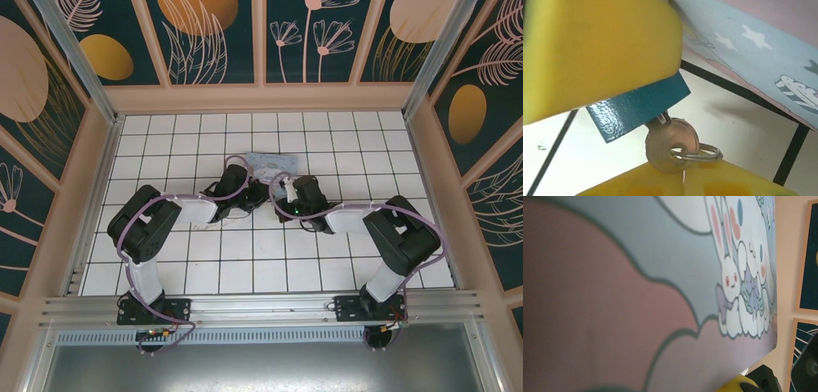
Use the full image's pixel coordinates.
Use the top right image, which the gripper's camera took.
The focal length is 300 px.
**Give me the side offset to the small blue-bodied padlock @ (636, 107), measured from the fingertips. [centimeters] Answer in a sentence.**
To line the gripper up with the small blue-bodied padlock @ (636, 107), it needs to move 1.3 centimeters to the left.

**What's the straight-line gap from fingertip to the key @ (670, 147) (centimeters)? Answer in a sentence.**
The gap between the jaw tips and the key @ (670, 147) is about 1.7 centimeters.

**Determine the vertical component, in the gripper camera image, of the small blue-bodied padlock @ (636, 107)'s offset from the gripper's pointing line. [centimeters] Answer in a sentence.**
The up/down move of the end effector in its own frame that lines it up with the small blue-bodied padlock @ (636, 107) is 2.7 centimeters up.

